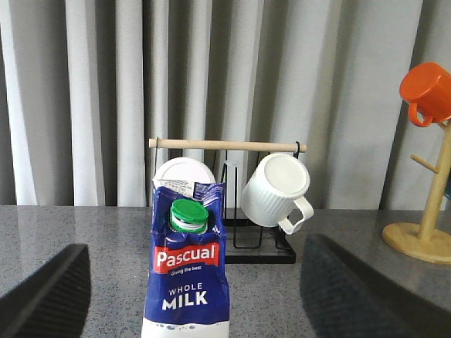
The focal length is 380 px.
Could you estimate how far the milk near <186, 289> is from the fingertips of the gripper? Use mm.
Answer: 188
